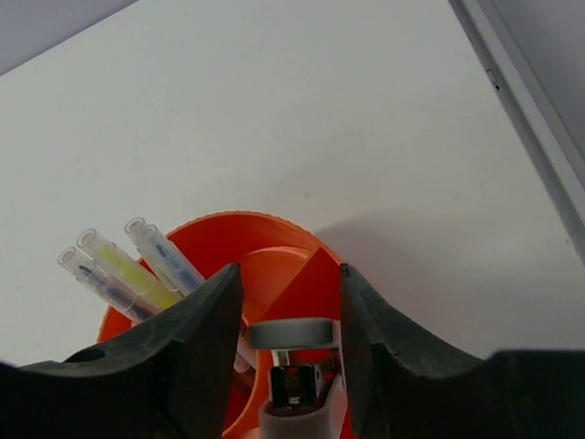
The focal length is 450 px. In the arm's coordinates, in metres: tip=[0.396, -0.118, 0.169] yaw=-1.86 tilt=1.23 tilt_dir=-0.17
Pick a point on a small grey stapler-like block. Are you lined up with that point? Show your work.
Small grey stapler-like block: at (297, 428)
Spot straight below the gripper: (374, 322)
Offset right in the image ≈ 0.004 m
Offset up in the image ≈ -0.047 m
Image right, in the arm's axes = (cos(yaw), sin(yaw)) = (cos(-1.86), sin(-1.86)) = (-0.285, -0.958)
Image up, in the arm's axes = (-sin(yaw), cos(yaw)) = (0.958, -0.285)
Move = offset right × image right + offset up × image up = 0.004 × (-0.285, -0.958) + (-0.047) × (0.958, -0.285) = (-0.046, 0.010) m
Target = tip + move = (0.396, -0.118) + (-0.046, 0.010) = (0.350, -0.108) m
Length of the move = √((-0.046)² + 0.010²) = 0.047 m
Lined up (within 0.02 m)? 0.047 ≥ 0.02, so no
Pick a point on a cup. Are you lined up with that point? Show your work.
Cup: at (230, 222)
Spot straight below the gripper: (374, 322)
Offset right in the image ≈ -0.058 m
Offset up in the image ≈ 0.043 m
Image right, in the arm's axes = (cos(yaw), sin(yaw)) = (cos(-1.86), sin(-1.86)) = (-0.285, -0.958)
Image up, in the arm's axes = (-sin(yaw), cos(yaw)) = (0.958, -0.285)
Move = offset right × image right + offset up × image up = -0.058 × (-0.285, -0.958) + 0.043 × (0.958, -0.285) = (0.058, 0.043) m
Target = tip + move = (0.396, -0.118) + (0.058, 0.043) = (0.454, -0.075) m
Length of the move = √(0.058² + 0.043²) = 0.072 m
Lined up (within 0.02 m)? 0.072 ≥ 0.02, so no
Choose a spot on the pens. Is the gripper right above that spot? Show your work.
Pens: at (131, 273)
Spot straight below the gripper: (374, 322)
Offset right in the image ≈ -0.063 m
Offset up in the image ≈ 0.004 m
Image right, in the arm's axes = (cos(yaw), sin(yaw)) = (cos(-1.86), sin(-1.86)) = (-0.285, -0.958)
Image up, in the arm's axes = (-sin(yaw), cos(yaw)) = (0.958, -0.285)
Move = offset right × image right + offset up × image up = -0.063 × (-0.285, -0.958) + 0.004 × (0.958, -0.285) = (0.022, 0.059) m
Target = tip + move = (0.396, -0.118) + (0.022, 0.059) = (0.418, -0.059) m
Length of the move = √(0.022² + 0.059²) = 0.063 m
Lined up (within 0.02 m)? 0.063 ≥ 0.02, so no
